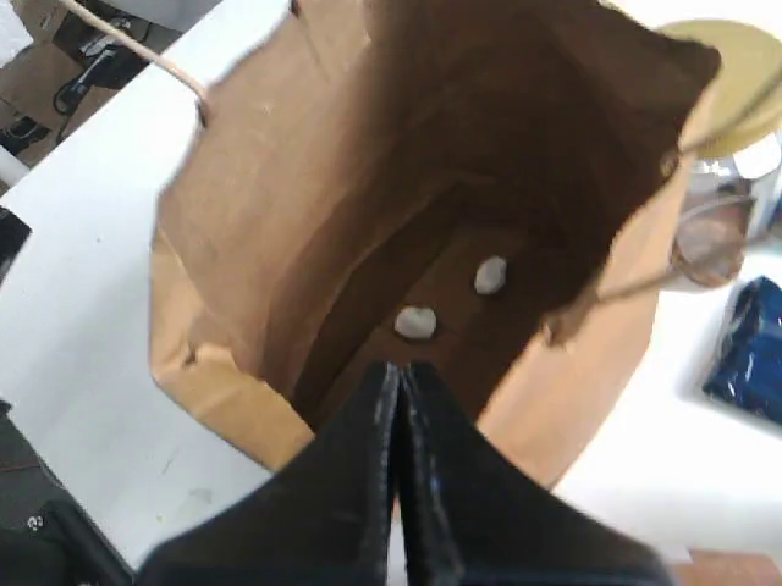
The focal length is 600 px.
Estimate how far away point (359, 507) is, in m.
0.07
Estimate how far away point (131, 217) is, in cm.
60.2
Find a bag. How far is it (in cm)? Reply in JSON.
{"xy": [400, 143], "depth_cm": 36.9}
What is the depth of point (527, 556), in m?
0.05
